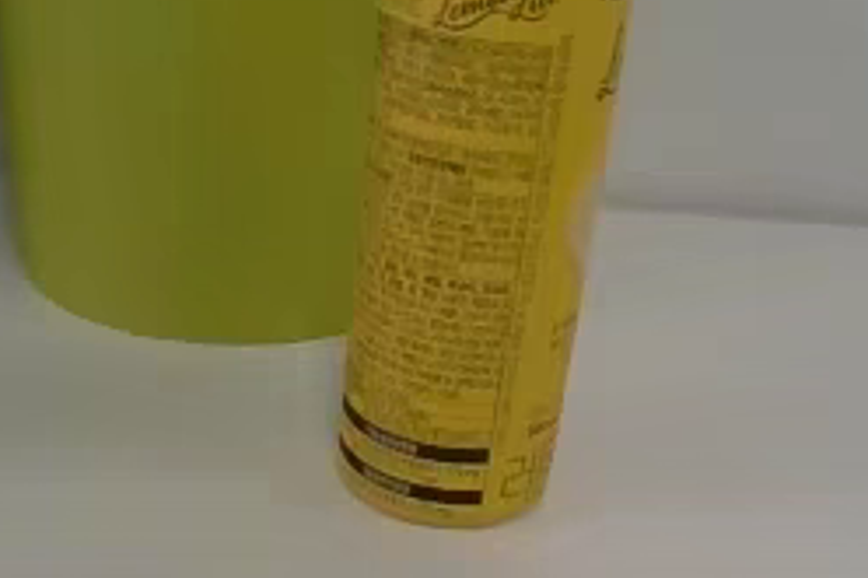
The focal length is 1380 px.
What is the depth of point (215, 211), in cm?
45.7
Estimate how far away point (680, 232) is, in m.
0.62
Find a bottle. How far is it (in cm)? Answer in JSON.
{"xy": [502, 33], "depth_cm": 32.0}
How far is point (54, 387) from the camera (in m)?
0.45
